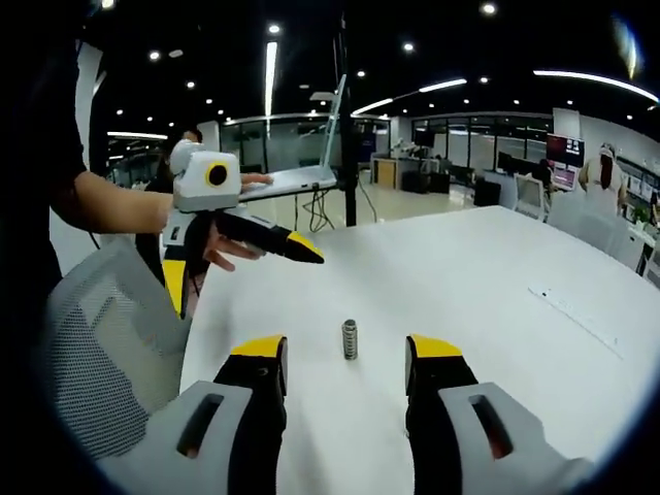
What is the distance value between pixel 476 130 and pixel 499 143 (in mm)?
726

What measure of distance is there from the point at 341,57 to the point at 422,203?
3926mm

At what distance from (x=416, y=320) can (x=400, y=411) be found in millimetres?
142

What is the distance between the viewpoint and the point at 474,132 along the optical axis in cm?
427.2

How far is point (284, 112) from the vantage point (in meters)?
4.89

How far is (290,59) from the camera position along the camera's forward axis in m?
2.94

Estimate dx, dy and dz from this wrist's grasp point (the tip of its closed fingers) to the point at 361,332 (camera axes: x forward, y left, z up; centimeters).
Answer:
(14.2, -2.6, -5.4)

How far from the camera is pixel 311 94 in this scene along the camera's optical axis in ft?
14.84

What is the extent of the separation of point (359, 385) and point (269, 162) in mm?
5832

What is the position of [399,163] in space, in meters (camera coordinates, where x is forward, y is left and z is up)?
(4.757, -1.435, 1.879)

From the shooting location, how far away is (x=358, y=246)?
515mm

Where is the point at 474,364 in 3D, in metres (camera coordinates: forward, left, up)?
(0.193, -0.162, -0.144)

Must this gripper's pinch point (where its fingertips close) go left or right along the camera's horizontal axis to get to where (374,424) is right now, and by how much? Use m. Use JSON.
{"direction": "right", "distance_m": 0.030}

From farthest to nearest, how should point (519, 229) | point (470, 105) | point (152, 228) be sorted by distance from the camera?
point (470, 105), point (519, 229), point (152, 228)

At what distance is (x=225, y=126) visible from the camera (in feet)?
15.41

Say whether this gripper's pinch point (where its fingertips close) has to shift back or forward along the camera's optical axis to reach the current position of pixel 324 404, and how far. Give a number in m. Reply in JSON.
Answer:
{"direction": "forward", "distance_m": 0.047}

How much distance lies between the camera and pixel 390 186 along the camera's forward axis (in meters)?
5.07

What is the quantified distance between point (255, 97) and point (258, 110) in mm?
492

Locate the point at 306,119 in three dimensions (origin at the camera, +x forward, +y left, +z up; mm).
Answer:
(5019, 827, 3250)

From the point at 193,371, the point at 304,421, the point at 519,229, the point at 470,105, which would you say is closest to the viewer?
the point at 304,421

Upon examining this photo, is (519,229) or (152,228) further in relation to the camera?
(519,229)

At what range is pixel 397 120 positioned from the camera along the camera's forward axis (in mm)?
5372

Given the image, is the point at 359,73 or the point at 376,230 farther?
the point at 359,73

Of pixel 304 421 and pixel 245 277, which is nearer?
pixel 304 421

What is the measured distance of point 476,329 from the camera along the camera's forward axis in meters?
0.24

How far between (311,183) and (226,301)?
300mm

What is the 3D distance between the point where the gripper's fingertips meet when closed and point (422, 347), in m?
0.05
